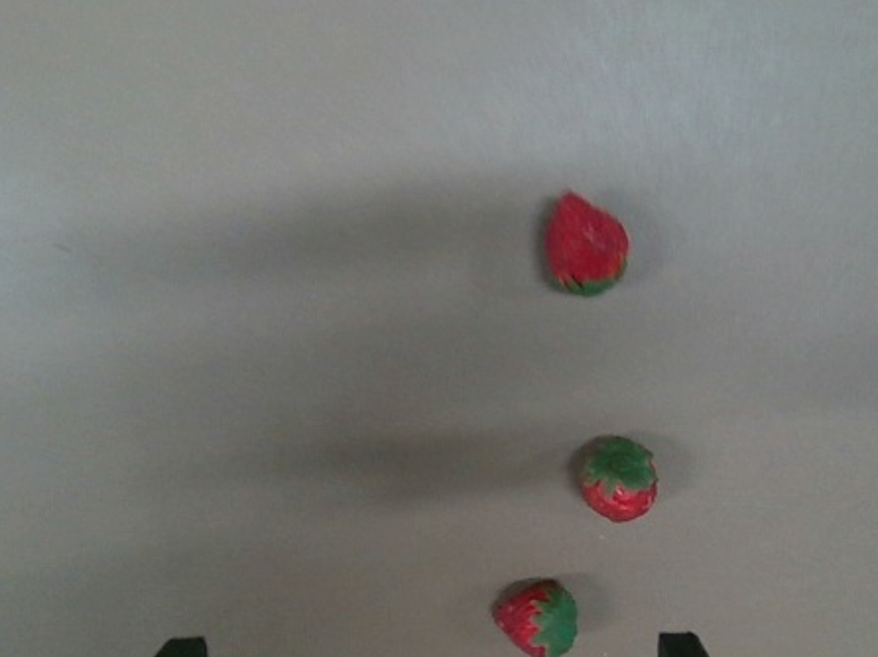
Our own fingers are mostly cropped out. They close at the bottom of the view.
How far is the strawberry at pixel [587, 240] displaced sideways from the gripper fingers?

50 mm to the right

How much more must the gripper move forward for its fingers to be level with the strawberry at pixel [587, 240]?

130 mm

